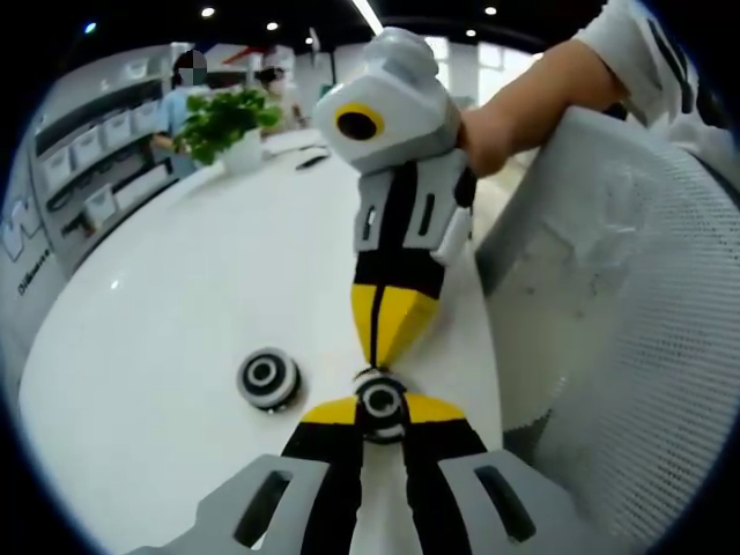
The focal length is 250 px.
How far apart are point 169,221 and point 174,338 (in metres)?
0.44

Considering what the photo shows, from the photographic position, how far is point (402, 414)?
0.12 meters

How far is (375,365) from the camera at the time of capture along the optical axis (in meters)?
0.14

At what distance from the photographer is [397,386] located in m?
0.13

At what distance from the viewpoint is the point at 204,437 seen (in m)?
0.11

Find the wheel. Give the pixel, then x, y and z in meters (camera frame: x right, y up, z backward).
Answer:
(380,399), at (0.002, -0.065, -0.128)

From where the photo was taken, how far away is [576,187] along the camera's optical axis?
143 millimetres

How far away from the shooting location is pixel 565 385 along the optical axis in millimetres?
128

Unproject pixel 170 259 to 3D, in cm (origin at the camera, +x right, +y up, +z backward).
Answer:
(-32.7, 3.8, -28.8)

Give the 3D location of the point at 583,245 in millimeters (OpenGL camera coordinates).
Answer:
(160, 29, -139)

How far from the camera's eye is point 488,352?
16.1 centimetres

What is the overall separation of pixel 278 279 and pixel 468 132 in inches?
8.41

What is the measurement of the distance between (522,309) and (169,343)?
1.106 feet

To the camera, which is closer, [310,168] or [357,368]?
[357,368]

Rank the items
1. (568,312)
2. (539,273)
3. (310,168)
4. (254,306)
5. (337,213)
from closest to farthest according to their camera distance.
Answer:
(568,312)
(539,273)
(254,306)
(337,213)
(310,168)

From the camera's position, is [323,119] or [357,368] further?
[357,368]

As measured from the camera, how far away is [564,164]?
5.88 inches

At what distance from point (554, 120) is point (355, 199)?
11.57 inches
